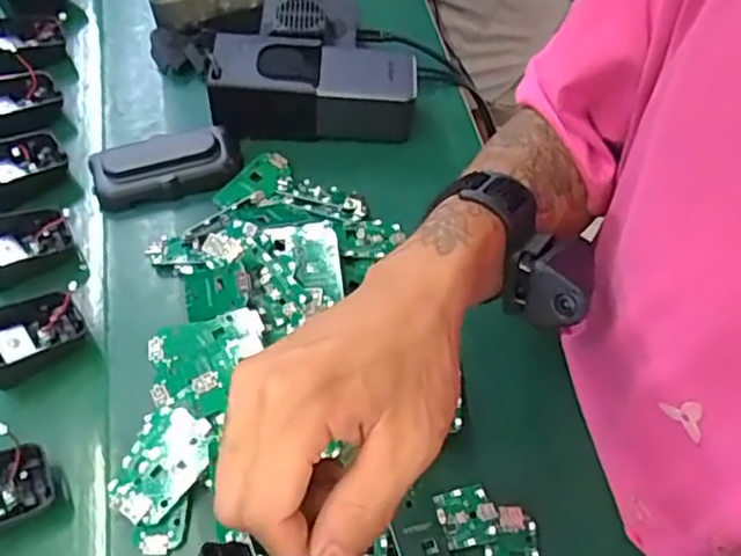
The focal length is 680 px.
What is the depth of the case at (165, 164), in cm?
51.4
